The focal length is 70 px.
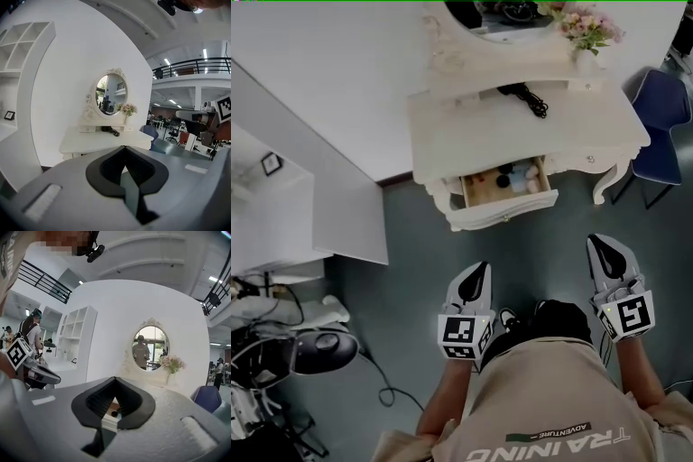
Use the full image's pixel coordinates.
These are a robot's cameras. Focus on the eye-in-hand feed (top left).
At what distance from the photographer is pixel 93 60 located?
0.68m

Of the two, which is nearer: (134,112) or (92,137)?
(92,137)

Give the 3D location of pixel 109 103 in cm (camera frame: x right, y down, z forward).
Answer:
(-7.6, -16.5, 90.3)

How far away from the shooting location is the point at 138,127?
4.098ft

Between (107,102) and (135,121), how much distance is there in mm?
601

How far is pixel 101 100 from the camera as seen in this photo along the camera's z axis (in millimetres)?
839

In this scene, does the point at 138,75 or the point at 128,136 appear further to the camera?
the point at 138,75

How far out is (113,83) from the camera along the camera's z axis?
870 millimetres

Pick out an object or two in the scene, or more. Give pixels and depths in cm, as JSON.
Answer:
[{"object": "table", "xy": [100, 140], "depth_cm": 57.9}]

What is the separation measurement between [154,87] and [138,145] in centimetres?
338.8

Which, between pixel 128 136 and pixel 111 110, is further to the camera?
pixel 111 110

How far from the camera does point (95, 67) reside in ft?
2.34

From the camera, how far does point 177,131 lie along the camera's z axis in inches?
115.89

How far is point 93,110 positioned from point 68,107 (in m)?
0.28

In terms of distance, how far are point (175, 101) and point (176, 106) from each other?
0.96m

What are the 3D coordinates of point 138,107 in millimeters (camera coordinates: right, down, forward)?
(405, -132, 1143)

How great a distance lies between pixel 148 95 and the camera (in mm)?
1269

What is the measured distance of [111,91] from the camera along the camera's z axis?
0.89 metres
